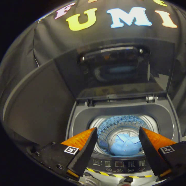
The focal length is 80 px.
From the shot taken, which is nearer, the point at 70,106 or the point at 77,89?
the point at 77,89

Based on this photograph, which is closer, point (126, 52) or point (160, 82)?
point (126, 52)

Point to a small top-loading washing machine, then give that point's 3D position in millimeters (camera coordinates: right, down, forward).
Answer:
[166, 118], at (221, 95, 176)

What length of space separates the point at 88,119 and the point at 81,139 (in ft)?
0.81

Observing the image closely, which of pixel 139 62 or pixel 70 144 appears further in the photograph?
pixel 139 62

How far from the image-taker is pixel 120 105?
0.27m

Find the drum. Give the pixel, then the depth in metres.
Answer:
(117,124), 0.299 metres

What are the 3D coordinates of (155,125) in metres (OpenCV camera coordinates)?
(0.223, 0.140, 0.228)

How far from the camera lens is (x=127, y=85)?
238 millimetres

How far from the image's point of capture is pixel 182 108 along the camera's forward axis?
21.84 inches

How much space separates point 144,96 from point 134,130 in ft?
0.49

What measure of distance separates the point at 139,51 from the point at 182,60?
808 millimetres

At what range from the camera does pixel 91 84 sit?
0.880 ft

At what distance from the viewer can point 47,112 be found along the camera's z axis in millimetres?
241

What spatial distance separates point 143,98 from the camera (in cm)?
24.7

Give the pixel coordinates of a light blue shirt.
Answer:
(125, 145)

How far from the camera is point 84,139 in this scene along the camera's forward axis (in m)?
0.10

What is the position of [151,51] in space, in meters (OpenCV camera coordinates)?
(0.128, -0.119, 0.144)

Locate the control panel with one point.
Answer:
[118,164]

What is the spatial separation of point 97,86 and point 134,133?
231 millimetres

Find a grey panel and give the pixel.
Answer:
[34, 103]

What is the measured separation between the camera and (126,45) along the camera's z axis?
0.16 metres
